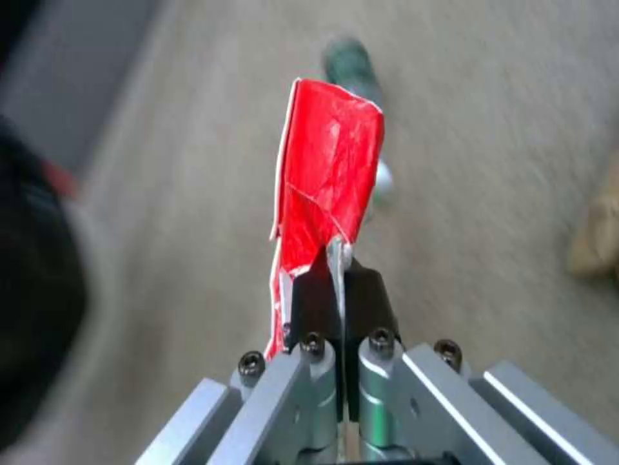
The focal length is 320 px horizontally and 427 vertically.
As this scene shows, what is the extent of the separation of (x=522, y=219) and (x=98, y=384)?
599 millimetres

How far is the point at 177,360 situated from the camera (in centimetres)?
43.5

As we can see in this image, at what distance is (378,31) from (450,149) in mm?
201

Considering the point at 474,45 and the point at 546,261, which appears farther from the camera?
the point at 474,45

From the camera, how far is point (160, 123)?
69.4 centimetres

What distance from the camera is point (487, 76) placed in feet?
1.178

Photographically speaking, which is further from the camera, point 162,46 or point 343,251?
point 162,46

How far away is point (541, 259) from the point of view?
275 millimetres

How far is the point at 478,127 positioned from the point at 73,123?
0.832m

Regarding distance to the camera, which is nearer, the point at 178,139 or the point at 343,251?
the point at 343,251

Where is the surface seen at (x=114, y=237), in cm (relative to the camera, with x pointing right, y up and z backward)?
(-38.6, -1.2, -62.6)

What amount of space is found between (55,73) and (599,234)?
935 mm

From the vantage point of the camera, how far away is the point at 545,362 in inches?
9.85

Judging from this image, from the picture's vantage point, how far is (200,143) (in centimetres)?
59.1

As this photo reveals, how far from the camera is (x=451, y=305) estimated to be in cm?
29.7

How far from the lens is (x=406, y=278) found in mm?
324

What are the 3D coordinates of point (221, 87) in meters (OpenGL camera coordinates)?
(-0.173, 0.208, -0.623)

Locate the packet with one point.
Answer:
(328, 167)
